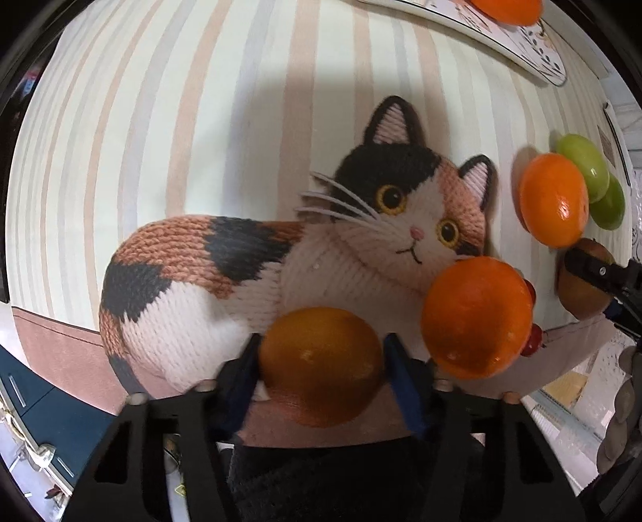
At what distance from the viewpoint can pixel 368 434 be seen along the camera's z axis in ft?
0.474

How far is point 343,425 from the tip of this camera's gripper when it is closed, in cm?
6.9

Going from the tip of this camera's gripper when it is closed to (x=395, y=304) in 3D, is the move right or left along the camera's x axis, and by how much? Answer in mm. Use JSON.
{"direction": "right", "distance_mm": 39}

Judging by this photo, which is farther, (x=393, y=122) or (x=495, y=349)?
(x=393, y=122)

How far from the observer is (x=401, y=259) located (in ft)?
0.401

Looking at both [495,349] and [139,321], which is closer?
[495,349]

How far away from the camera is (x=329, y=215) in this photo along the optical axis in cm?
11.7

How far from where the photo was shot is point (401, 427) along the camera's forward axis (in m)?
0.146

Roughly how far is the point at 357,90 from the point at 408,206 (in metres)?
0.070

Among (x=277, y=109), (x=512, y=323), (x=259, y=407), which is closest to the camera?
(x=512, y=323)

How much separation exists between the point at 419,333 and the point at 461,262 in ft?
0.157

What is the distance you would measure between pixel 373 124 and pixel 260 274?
97mm

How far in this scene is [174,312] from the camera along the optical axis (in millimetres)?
120

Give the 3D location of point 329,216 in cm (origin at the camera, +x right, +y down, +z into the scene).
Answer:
(0.3, -2.7, 11.7)

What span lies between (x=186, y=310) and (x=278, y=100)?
123mm

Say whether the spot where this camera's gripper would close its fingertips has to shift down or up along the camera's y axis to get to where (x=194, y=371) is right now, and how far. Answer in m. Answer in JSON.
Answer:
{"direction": "down", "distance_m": 0.025}

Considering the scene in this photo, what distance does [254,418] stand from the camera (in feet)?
0.446

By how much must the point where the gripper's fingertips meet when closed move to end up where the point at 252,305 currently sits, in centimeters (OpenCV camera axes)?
(-3.6, -1.8, -0.8)

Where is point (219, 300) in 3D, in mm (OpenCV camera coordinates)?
(-54, 15, 120)

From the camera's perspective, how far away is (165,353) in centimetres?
12.4

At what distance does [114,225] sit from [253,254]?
0.096 m

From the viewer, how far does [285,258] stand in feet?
0.390

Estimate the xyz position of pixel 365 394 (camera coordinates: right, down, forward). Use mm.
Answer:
(18, 51, 94)

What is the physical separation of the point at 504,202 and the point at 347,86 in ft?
0.386

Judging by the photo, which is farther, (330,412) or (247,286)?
(247,286)

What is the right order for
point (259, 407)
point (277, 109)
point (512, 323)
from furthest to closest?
point (259, 407), point (277, 109), point (512, 323)

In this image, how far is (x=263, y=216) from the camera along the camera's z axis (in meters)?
0.115
